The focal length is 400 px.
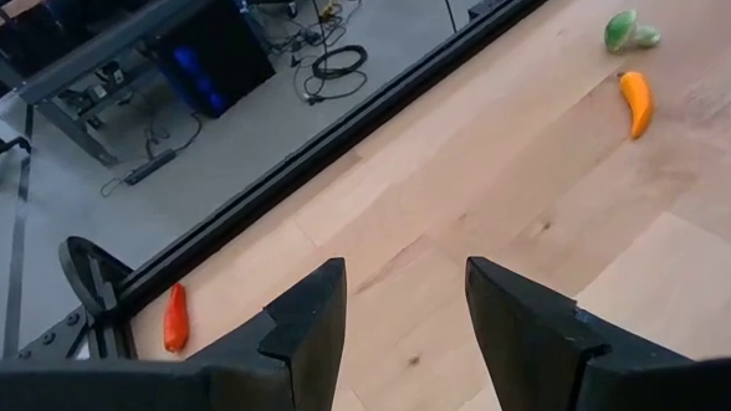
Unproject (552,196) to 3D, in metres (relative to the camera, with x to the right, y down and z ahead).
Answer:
(0.117, -0.005, 0.251)

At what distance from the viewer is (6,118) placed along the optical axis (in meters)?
3.299

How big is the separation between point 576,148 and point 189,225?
5.537 ft

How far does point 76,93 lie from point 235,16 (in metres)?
1.206

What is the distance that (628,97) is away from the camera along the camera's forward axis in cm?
27.0

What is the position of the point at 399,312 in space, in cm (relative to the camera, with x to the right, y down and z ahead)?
(2.0, 6.3, 23.7)

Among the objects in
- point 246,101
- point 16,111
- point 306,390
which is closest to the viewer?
point 306,390

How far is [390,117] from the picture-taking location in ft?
1.158

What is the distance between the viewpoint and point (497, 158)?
0.285 meters

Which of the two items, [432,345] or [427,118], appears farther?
[427,118]

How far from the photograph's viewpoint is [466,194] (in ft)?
0.901

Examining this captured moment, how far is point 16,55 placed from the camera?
6.564 ft

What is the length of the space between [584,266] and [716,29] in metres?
0.225

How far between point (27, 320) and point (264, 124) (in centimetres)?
131.3

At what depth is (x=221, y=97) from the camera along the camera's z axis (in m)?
2.199

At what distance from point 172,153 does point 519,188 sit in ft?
7.201

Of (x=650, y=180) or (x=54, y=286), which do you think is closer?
(x=650, y=180)

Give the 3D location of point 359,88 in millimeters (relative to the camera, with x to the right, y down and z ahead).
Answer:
(-26, -546, 1892)

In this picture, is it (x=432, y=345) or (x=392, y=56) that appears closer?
(x=432, y=345)

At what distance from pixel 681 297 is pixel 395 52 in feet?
6.457

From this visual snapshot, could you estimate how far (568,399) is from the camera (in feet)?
0.195

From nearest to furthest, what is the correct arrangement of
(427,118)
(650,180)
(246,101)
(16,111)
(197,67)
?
1. (650,180)
2. (427,118)
3. (197,67)
4. (246,101)
5. (16,111)

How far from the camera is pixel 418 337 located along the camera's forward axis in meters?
0.224
